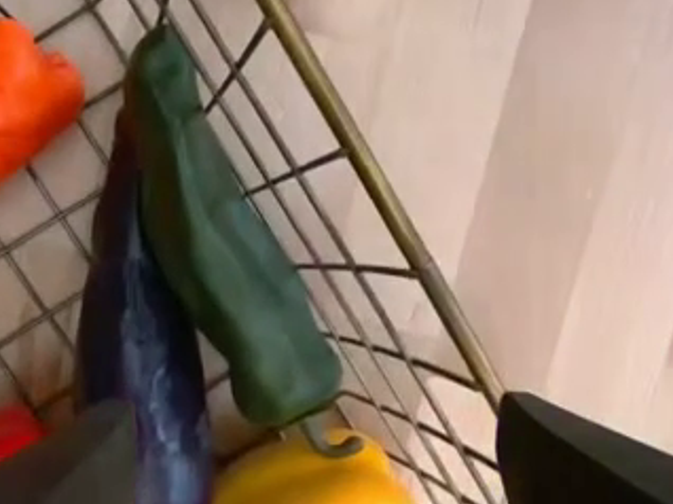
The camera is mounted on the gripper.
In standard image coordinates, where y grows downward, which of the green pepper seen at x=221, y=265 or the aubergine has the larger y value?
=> the aubergine
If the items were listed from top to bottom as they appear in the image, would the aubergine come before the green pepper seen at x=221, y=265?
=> no
